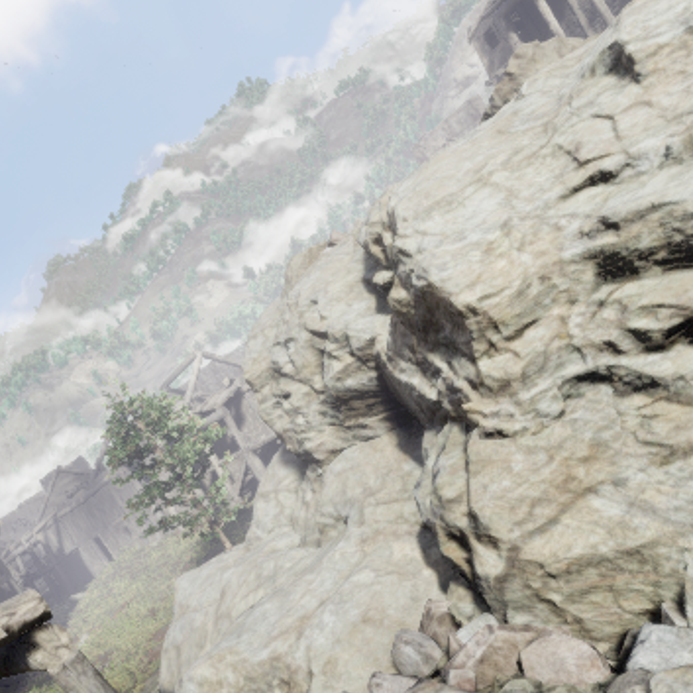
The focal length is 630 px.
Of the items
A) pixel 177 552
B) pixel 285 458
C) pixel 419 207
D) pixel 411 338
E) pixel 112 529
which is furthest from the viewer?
pixel 112 529

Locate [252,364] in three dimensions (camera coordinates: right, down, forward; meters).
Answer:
(-2.34, 0.49, 15.08)

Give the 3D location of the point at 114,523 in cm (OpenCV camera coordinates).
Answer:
(-1598, 1220, 4075)

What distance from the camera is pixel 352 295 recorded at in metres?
12.3

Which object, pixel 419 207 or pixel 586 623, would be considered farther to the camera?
pixel 419 207

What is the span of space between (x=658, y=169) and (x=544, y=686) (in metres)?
5.34

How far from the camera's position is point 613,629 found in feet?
21.5

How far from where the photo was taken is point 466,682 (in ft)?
20.9

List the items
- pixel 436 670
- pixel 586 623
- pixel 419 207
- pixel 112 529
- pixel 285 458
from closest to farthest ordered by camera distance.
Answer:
pixel 586 623 → pixel 436 670 → pixel 419 207 → pixel 285 458 → pixel 112 529

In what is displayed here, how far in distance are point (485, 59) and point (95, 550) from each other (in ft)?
131

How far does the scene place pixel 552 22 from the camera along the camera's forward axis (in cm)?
3355

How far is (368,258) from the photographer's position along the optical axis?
1244cm

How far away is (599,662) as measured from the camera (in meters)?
5.90

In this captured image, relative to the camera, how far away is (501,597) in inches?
276

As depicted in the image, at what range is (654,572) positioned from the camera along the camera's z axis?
6222 mm

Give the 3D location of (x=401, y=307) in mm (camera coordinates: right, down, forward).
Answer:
(701, -481, 8746)

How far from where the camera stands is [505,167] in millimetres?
8292

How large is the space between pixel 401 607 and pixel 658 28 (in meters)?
7.86

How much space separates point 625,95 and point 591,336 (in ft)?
8.99

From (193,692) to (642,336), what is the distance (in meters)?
8.12

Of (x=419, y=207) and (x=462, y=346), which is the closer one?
(x=462, y=346)

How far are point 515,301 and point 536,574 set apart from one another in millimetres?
2985

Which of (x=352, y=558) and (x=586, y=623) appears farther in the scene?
(x=352, y=558)
